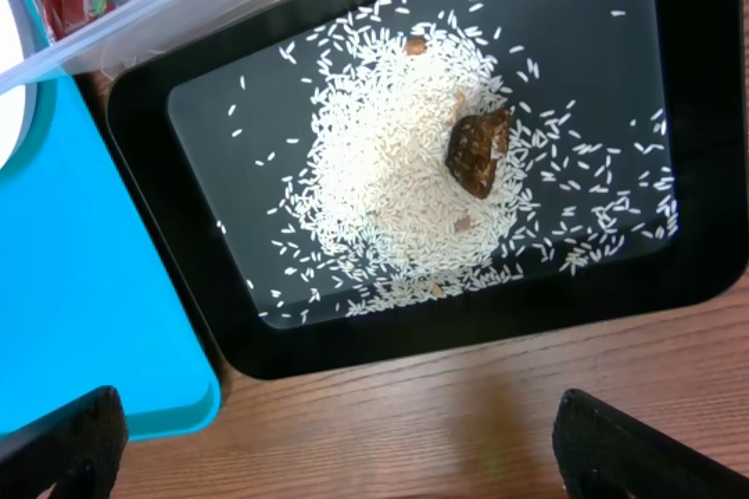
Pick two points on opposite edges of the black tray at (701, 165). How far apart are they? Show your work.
True span ≈ 28.6 cm
Edges: (150, 213), (743, 109)
Apparent span = sqrt((743 - 150)^2 + (213 - 109)^2) = 602 px
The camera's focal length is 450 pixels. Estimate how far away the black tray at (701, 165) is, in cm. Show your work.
Depth = focal length * true span / apparent span = 450 * 28.6 / 602 = 21.4 cm
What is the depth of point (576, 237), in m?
0.24
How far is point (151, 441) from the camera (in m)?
0.38
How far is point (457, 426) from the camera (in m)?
0.31
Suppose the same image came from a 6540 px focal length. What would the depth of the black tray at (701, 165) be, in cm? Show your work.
Depth = focal length * true span / apparent span = 6540 * 28.6 / 602 = 310.7 cm
